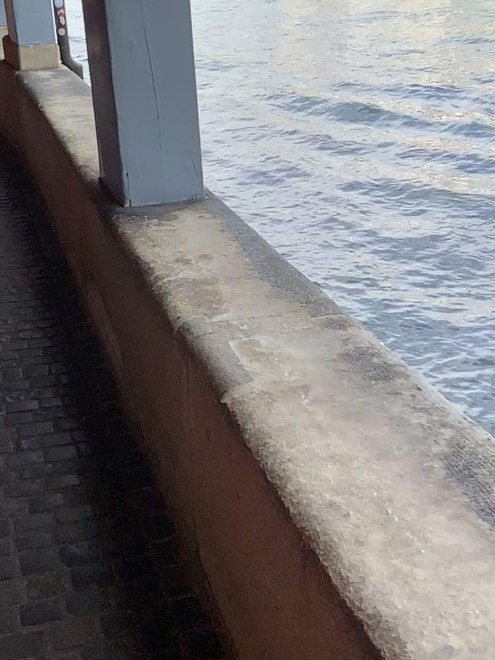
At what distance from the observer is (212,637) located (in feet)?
6.97

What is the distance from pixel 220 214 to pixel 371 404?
1.33 m

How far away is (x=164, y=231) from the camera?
2850 millimetres

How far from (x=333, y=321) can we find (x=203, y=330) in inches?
12.2

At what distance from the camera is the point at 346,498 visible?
4.99ft

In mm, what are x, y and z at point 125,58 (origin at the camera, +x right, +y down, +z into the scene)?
(-402, -898, 2981)

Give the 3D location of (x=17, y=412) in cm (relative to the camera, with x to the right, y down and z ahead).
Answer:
(-78, 28, 314)

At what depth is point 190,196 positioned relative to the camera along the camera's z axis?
3.14 metres

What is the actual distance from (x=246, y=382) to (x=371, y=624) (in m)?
0.74

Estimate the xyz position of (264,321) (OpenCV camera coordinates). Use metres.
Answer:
(0.04, -0.02, 2.20)

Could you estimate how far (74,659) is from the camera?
6.77 feet

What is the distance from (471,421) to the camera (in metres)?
1.80

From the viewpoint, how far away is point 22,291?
13.9 feet

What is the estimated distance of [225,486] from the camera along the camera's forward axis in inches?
75.8

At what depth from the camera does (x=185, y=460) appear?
2219mm
